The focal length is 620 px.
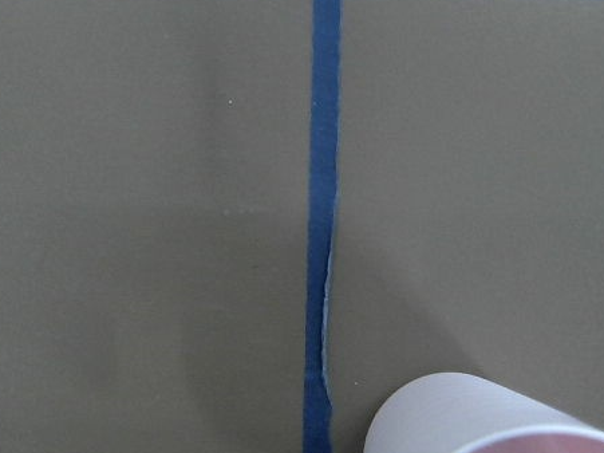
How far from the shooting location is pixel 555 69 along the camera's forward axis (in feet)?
0.71

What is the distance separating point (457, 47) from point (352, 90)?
3.9cm

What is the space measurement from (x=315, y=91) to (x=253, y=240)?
0.06 metres

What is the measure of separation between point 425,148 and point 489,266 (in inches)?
1.83

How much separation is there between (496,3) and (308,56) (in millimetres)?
68

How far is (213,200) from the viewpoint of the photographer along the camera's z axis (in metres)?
0.21

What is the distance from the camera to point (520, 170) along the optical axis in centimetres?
21.6

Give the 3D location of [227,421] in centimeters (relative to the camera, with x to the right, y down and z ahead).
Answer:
(-2.6, 6.7, 21.7)

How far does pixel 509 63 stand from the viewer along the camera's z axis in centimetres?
21.5

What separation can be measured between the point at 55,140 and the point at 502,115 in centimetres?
15.5

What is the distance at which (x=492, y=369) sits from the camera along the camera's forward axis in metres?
0.22

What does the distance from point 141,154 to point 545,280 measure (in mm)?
147

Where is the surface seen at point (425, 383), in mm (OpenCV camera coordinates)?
(41, 52, 210)

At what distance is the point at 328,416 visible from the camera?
21.8 cm

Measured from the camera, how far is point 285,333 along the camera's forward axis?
0.710ft

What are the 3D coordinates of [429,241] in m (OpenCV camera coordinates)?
(0.044, 0.005, 0.216)

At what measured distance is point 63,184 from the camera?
0.21 m

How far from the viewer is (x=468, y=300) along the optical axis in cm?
21.7
